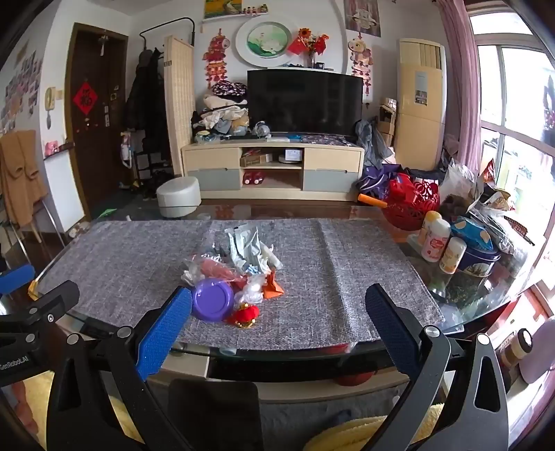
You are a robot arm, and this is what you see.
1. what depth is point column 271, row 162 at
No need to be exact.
roughly 1.8 meters
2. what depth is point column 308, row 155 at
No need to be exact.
roughly 1.6 meters
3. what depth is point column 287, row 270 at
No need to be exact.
roughly 0.4 meters
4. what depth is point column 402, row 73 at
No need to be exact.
roughly 1.3 meters
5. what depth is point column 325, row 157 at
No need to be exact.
roughly 1.6 meters
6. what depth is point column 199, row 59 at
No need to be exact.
roughly 1.6 meters
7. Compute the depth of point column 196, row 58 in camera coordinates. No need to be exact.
roughly 1.6 meters
